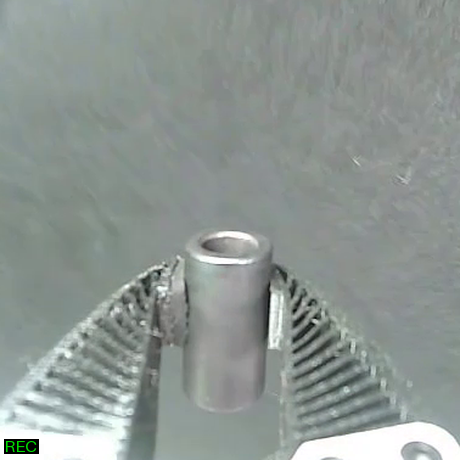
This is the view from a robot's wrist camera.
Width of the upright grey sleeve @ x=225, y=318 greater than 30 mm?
no

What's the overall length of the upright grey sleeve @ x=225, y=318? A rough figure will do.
about 42 mm

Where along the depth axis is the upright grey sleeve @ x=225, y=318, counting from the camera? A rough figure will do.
about 122 mm

